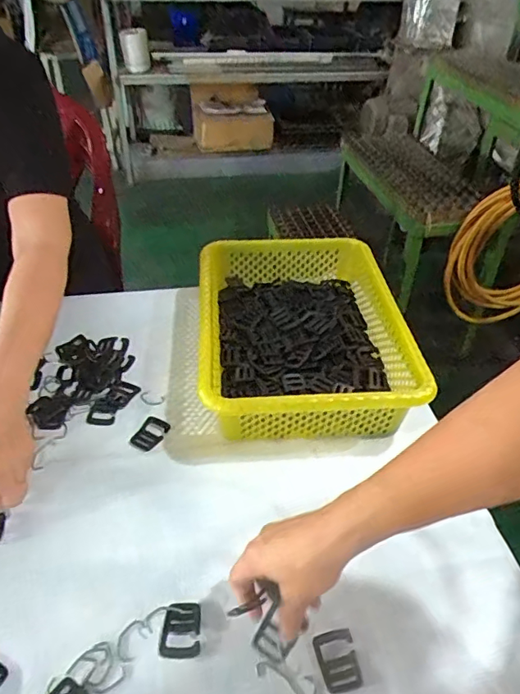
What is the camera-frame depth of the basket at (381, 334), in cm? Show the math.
Edge pixels: (197, 386), (437, 388)
Real size across the view ≈ 32.2 cm
Size in the image = √((437 − 197)² + (388 − 386)²) = 240 px
Focal length ≈ 510 px
Depth = focal length × real size / size in the image = 510 × 32.2 / 240 = 68.4 cm
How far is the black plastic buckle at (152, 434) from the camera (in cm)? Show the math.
Edge pixels: (162, 420), (138, 449)
Real size across the view ≈ 4.5 cm
Size in the image = √((162 − 138)² + (449 − 420)²) = 38 px
Depth = focal length × real size / size in the image = 510 × 4.5 / 38 = 60.4 cm
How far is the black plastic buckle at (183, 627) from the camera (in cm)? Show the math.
Edge pixels: (179, 603), (179, 659)
Real size across the view ≈ 4.8 cm
Size in the image = 659 − 603 = 56 px
Depth = focal length × real size / size in the image = 510 × 4.8 / 56 = 43.7 cm
